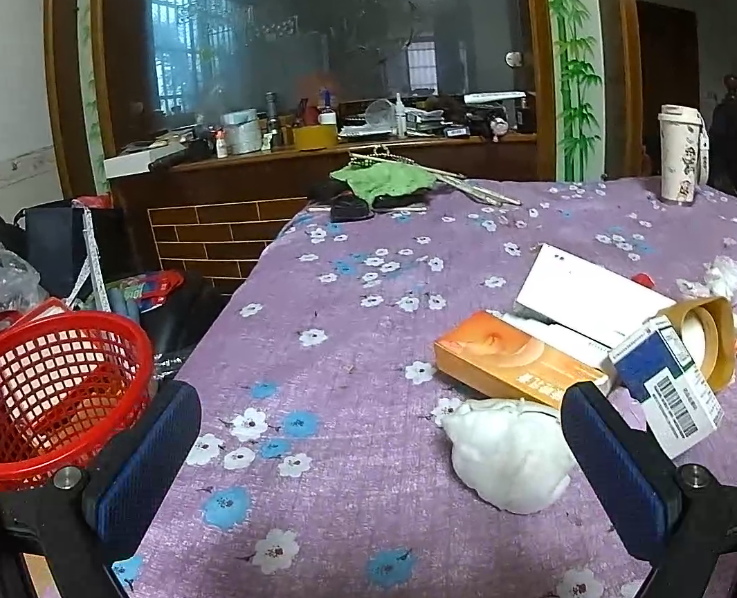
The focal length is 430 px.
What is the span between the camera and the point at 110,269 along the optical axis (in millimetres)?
1088

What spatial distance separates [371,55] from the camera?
100.5 cm

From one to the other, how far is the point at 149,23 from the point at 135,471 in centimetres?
150.2

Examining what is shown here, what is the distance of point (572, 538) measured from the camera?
165mm

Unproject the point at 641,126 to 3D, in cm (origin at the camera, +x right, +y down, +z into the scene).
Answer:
(71.6, -43.7, 87.5)

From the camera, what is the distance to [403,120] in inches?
37.50

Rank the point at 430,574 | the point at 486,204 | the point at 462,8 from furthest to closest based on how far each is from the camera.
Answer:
the point at 462,8 > the point at 486,204 > the point at 430,574

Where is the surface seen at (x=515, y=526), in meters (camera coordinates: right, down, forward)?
(0.071, 0.114, 0.180)

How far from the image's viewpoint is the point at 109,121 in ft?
3.397

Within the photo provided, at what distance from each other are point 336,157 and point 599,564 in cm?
93.0

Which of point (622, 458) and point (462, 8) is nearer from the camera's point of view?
point (622, 458)

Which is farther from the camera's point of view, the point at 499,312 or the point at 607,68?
the point at 607,68

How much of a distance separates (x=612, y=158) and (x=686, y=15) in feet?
14.281

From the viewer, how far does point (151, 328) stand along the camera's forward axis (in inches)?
36.02

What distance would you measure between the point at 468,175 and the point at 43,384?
37.22 inches

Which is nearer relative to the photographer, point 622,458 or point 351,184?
point 622,458

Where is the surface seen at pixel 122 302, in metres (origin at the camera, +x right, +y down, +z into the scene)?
(-0.618, 0.021, 0.944)

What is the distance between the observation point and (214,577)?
0.536 feet

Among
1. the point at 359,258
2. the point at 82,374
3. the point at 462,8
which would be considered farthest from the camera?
the point at 462,8

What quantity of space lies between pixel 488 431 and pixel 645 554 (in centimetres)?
13.3

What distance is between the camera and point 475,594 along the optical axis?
15.0cm

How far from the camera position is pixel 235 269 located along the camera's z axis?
1.132 metres

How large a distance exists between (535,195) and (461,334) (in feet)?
1.830
